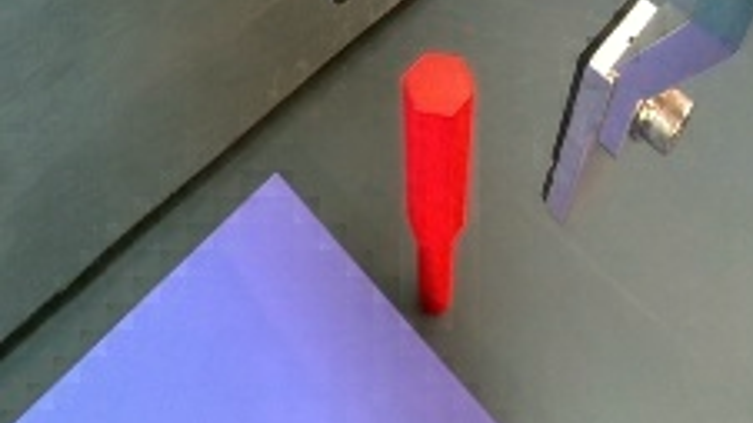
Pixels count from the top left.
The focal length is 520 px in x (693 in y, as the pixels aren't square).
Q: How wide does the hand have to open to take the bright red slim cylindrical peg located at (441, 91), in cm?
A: 2.1 centimetres
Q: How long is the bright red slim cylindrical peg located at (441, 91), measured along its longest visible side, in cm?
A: 9.7 centimetres
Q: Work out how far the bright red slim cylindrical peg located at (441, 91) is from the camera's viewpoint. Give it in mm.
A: 160 millimetres
